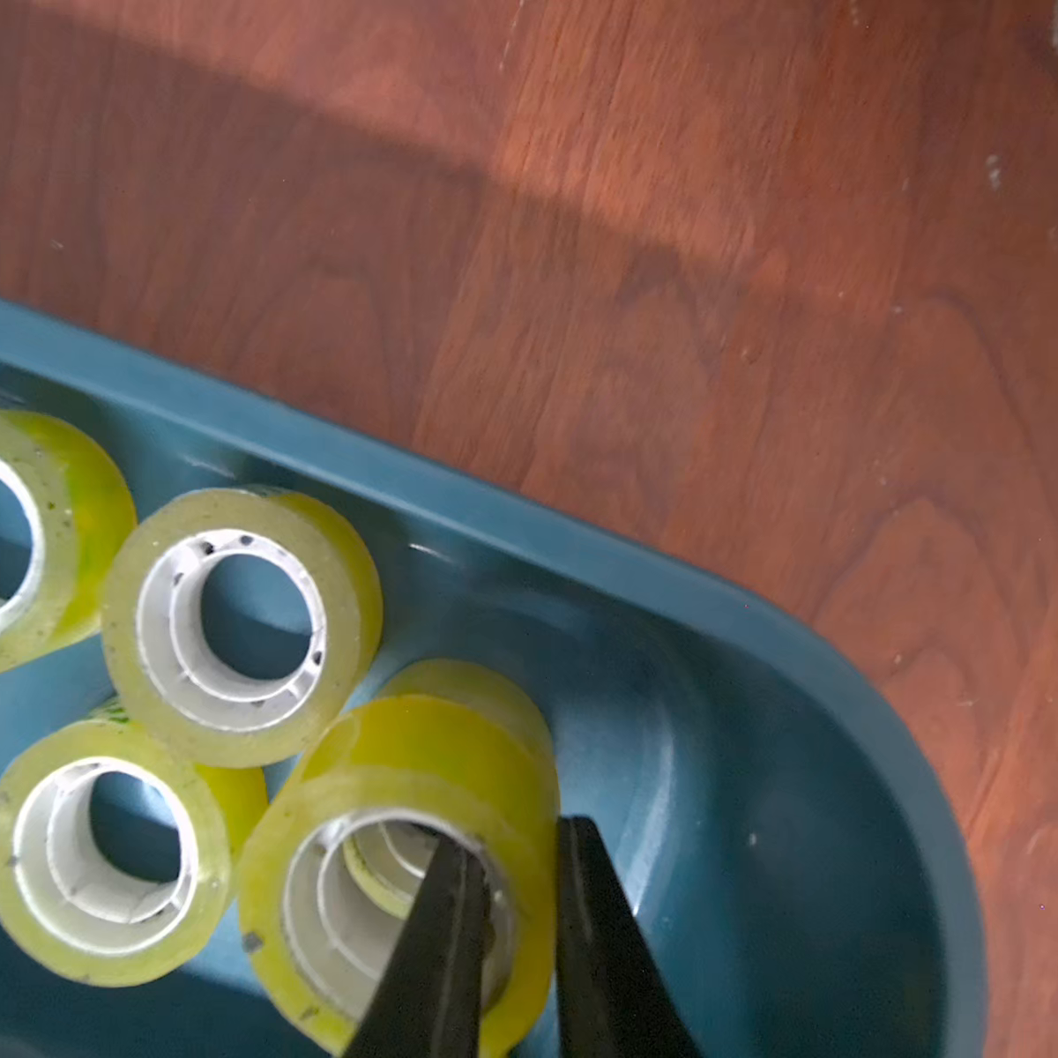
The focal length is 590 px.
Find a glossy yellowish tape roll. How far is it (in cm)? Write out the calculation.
Position in the image: (430, 762)
Edge pixels: (244, 853), (554, 861)
Apparent size = sqrt((554 - 244)^2 + (861 - 853)^2) = 310 px
Real size ≈ 4.3 cm
Depth = focal length * real size / apparent size = 590 * 4.3 / 310 = 8.2 cm
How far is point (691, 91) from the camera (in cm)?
12.3
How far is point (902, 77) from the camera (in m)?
0.124
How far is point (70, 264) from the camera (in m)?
0.122
